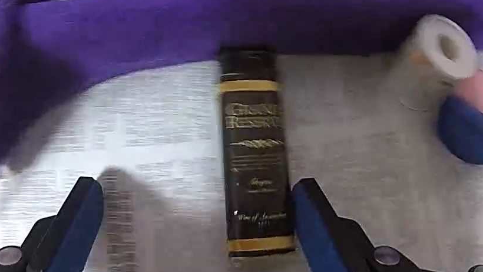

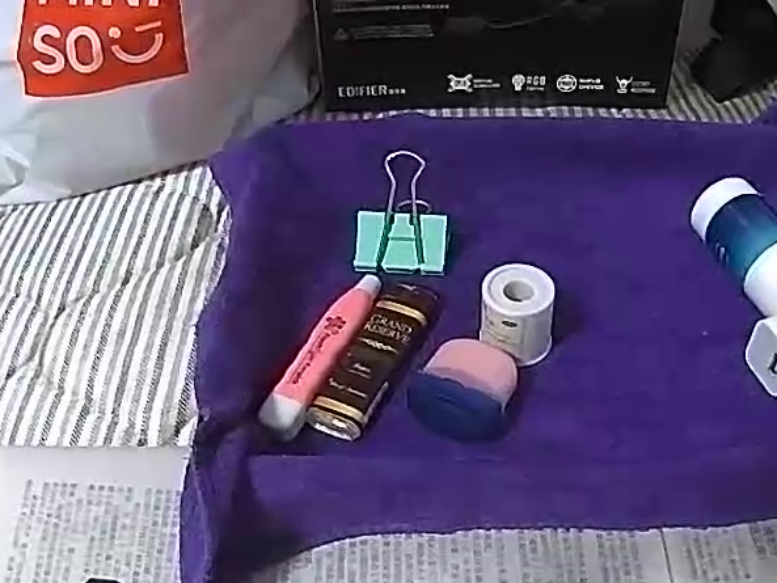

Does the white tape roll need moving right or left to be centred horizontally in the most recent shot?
left
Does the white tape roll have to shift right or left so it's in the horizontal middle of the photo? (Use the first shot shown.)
left
